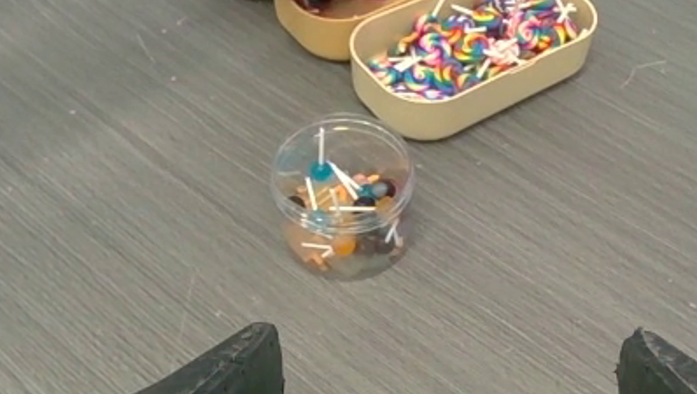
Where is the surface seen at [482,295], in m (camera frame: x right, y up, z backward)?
(0.083, -0.061, -0.458)

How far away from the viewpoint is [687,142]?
53.4 cm

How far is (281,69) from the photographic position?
59.5 cm

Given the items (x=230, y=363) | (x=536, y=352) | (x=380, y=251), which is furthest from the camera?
(x=380, y=251)

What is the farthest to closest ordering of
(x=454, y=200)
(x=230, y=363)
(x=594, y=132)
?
(x=594, y=132) > (x=454, y=200) > (x=230, y=363)

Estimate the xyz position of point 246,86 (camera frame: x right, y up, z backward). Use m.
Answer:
(-0.072, 0.080, -0.582)

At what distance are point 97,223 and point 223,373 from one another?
412mm

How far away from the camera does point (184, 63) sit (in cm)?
60.0

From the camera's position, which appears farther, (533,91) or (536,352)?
(533,91)

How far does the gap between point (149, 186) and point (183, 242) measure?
5.4 centimetres

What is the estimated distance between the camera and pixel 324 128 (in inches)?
18.78

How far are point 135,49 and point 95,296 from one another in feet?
0.728

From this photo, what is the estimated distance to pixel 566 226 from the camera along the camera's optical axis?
0.489 meters

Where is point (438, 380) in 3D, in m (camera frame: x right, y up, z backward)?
(0.052, -0.105, -0.422)

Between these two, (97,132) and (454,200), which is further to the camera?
(97,132)

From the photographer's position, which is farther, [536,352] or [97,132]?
[97,132]

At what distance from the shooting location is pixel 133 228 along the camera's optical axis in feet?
1.643

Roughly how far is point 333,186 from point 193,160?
111 millimetres

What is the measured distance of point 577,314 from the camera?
44.6cm

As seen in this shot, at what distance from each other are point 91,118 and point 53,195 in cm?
7.1

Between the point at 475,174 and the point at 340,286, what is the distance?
12.9 centimetres

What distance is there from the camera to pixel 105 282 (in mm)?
475

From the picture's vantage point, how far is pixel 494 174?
1.710 feet
